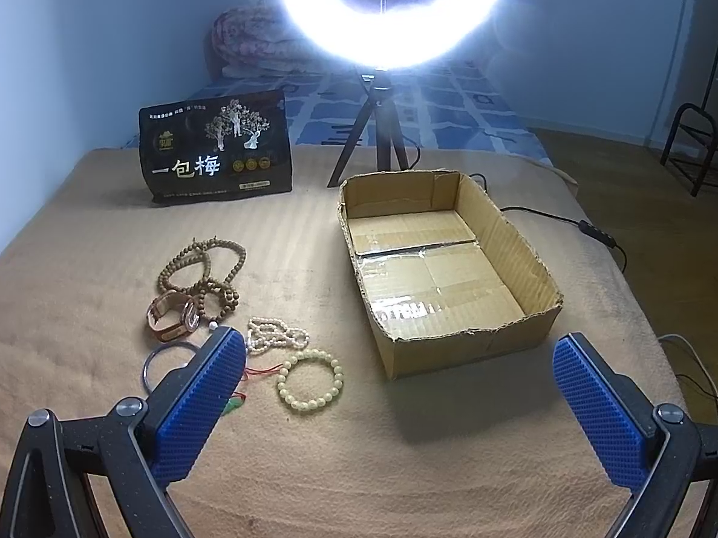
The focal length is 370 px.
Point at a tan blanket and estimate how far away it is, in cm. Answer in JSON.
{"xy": [469, 474], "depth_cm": 23.7}
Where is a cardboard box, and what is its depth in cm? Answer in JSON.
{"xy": [455, 288], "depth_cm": 39.5}
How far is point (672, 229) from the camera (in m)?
1.151
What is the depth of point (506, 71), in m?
1.665
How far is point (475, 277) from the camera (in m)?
0.412
